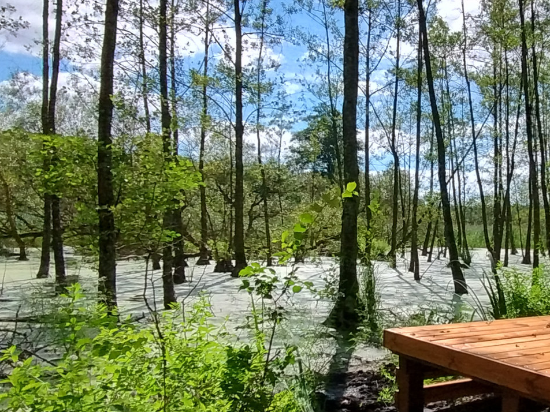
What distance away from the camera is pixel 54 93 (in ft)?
37.1

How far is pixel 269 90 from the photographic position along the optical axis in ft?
54.3

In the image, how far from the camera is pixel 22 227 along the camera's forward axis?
20.4 m

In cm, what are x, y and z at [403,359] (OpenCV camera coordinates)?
(68, 81, 288)

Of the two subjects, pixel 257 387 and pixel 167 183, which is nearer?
pixel 257 387

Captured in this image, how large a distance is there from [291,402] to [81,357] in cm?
101

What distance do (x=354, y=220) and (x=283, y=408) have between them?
323cm

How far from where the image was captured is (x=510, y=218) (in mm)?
17663

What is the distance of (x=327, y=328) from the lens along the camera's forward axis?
573 centimetres

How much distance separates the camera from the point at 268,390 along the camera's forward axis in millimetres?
2534

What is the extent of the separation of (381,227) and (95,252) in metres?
14.8

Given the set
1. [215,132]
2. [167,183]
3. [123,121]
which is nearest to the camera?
[167,183]

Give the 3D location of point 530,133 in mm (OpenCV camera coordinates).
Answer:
(5393, -1576, 11143)

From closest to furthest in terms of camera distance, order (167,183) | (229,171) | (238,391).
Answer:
1. (238,391)
2. (167,183)
3. (229,171)

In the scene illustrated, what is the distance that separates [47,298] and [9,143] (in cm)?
1309

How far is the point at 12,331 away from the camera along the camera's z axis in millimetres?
5325

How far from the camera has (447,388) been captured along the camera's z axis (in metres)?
2.97

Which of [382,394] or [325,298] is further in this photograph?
[325,298]

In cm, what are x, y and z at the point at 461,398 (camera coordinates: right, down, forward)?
(113, 118, 324)

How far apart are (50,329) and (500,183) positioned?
16834 millimetres

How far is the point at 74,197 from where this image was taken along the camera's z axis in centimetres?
583

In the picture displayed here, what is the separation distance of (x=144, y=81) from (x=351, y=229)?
6.20m
